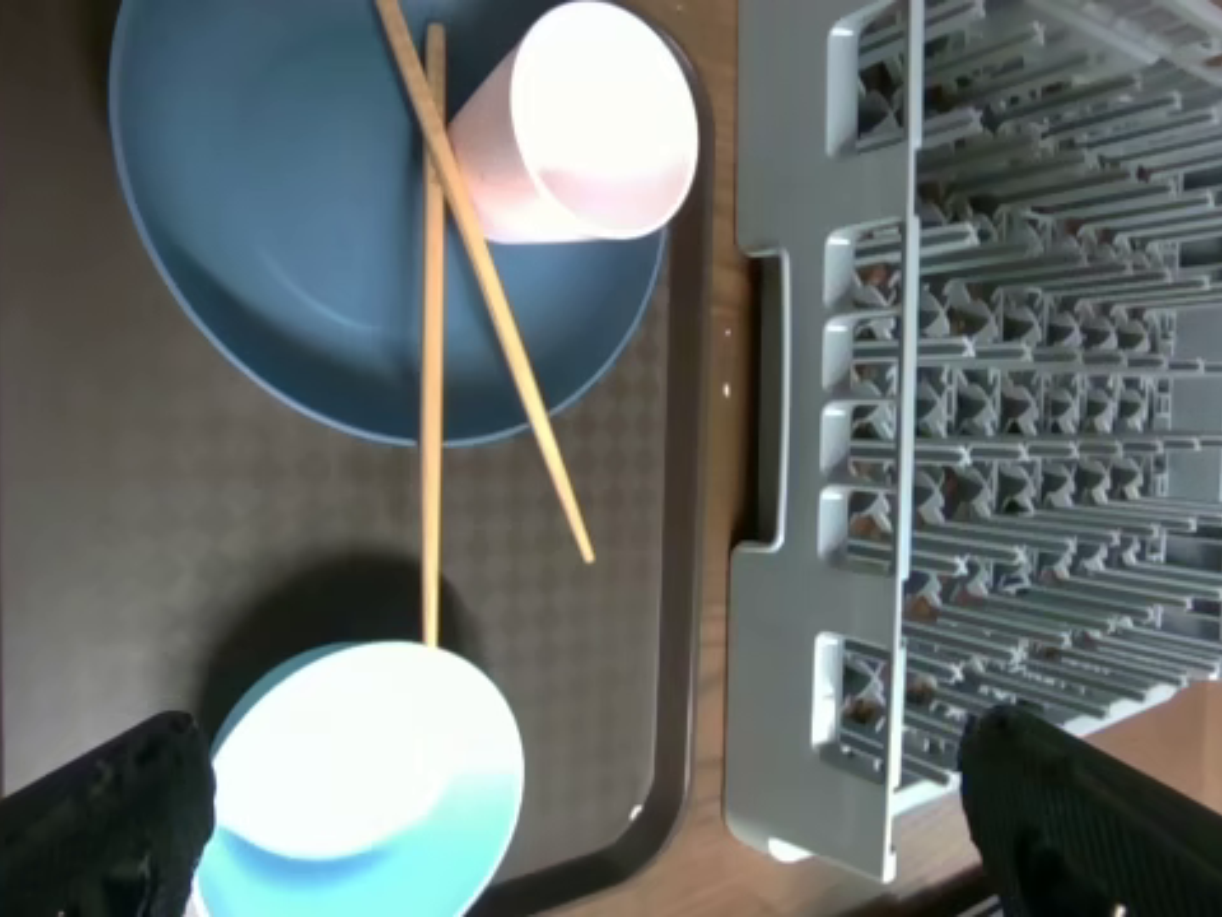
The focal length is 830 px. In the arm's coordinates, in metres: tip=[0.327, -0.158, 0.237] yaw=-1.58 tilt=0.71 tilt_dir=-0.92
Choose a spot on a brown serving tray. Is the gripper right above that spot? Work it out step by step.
Brown serving tray: at (182, 531)
Going straight down, the gripper lands at: (194, 525)
Error right in the picture ≈ -0.004 m
Error up in the picture ≈ -0.002 m
Picture right, in the arm's axes = (cos(yaw), sin(yaw)) = (cos(-1.58), sin(-1.58)) = (-0.009, -1.000)
Picture up, in the arm's axes = (-sin(yaw), cos(yaw)) = (1.000, -0.009)
Move = error right × picture right + error up × picture up = -0.004 × (-0.009, -1.000) + (-0.002) × (1.000, -0.009) = (-0.002, 0.004) m
New position = tip + move = (0.327, -0.158) + (-0.002, 0.004) = (0.325, -0.154) m
Length of the move = √((-0.002)² + 0.004²) = 0.004 m
Lined up (within 0.02 m)? 0.004 < 0.02, so yes
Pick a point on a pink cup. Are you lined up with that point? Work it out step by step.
Pink cup: at (579, 126)
Going straight down, the gripper lands at: (194, 525)
Error right in the picture ≈ 0.112 m
Error up in the picture ≈ 0.142 m
Picture right, in the arm's axes = (cos(yaw), sin(yaw)) = (cos(-1.58), sin(-1.58)) = (-0.009, -1.000)
Picture up, in the arm's axes = (-sin(yaw), cos(yaw)) = (1.000, -0.009)
Move = error right × picture right + error up × picture up = 0.112 × (-0.009, -1.000) + 0.142 × (1.000, -0.009) = (0.141, -0.113) m
New position = tip + move = (0.327, -0.158) + (0.141, -0.113) = (0.468, -0.271) m
Length of the move = √(0.141² + (-0.113)²) = 0.181 m
Lined up (within 0.02 m)? 0.181 ≥ 0.02, so no
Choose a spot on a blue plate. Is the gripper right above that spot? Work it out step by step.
Blue plate: at (266, 141)
Going straight down, the gripper lands at: (194, 525)
Error right in the picture ≈ 0.023 m
Error up in the picture ≈ 0.138 m
Picture right, in the arm's axes = (cos(yaw), sin(yaw)) = (cos(-1.58), sin(-1.58)) = (-0.009, -1.000)
Picture up, in the arm's axes = (-sin(yaw), cos(yaw)) = (1.000, -0.009)
Move = error right × picture right + error up × picture up = 0.023 × (-0.009, -1.000) + 0.138 × (1.000, -0.009) = (0.138, -0.024) m
New position = tip + move = (0.327, -0.158) + (0.138, -0.024) = (0.465, -0.182) m
Length of the move = √(0.138² + (-0.024)²) = 0.140 m
Lined up (within 0.02 m)? 0.140 ≥ 0.02, so no
